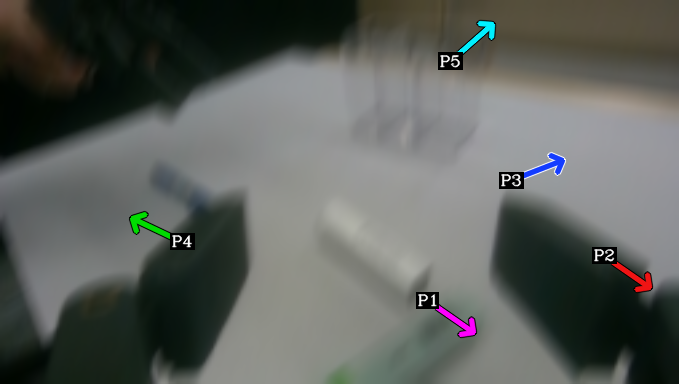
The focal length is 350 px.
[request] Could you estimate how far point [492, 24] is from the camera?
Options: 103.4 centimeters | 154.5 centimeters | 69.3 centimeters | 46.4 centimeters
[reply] 154.5 centimeters
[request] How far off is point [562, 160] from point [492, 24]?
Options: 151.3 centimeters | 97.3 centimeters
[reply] 151.3 centimeters
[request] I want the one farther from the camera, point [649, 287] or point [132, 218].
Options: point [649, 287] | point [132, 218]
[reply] point [132, 218]
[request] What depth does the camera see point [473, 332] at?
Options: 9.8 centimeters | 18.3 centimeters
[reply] 18.3 centimeters
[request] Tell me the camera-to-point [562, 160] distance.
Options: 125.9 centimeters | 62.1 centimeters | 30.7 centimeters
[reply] 30.7 centimeters
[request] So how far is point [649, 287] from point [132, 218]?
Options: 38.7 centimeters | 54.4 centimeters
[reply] 38.7 centimeters
